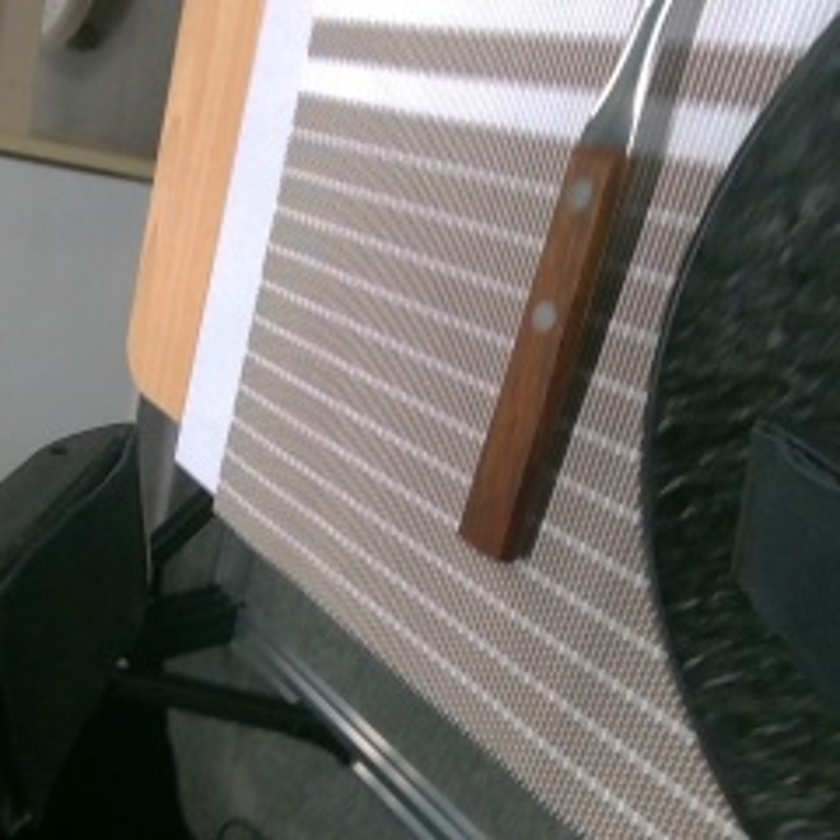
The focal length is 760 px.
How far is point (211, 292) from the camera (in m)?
0.287
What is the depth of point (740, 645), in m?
0.131
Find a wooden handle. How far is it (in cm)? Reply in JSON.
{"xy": [509, 481], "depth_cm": 18.3}
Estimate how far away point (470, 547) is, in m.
0.195
